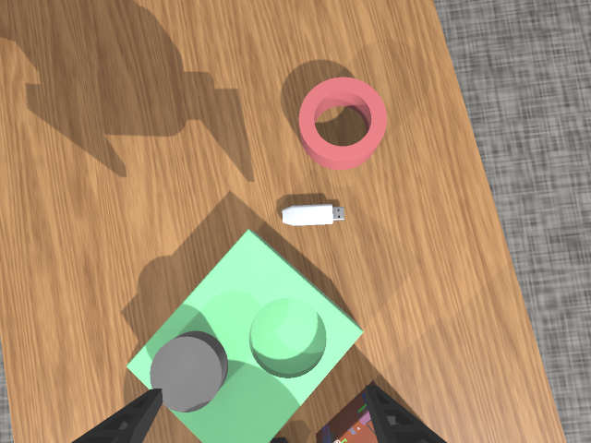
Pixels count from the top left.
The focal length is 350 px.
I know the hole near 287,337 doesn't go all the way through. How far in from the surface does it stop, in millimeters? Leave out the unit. 7
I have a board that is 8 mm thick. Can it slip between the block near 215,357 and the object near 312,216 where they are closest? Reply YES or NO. YES
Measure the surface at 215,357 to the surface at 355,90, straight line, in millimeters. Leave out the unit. 159
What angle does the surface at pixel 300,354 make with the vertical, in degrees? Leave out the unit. 90
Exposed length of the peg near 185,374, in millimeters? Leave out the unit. 13
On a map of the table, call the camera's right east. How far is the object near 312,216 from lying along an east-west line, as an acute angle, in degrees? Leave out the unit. 2
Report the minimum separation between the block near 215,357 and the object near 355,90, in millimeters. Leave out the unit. 56
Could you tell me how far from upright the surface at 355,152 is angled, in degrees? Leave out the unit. 89
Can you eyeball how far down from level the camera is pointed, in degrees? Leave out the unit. 83
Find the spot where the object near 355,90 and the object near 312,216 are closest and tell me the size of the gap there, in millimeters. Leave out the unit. 22
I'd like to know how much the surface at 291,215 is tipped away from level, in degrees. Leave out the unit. 9
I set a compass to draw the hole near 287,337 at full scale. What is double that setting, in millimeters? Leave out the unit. 40
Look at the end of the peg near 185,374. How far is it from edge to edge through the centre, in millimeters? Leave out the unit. 35
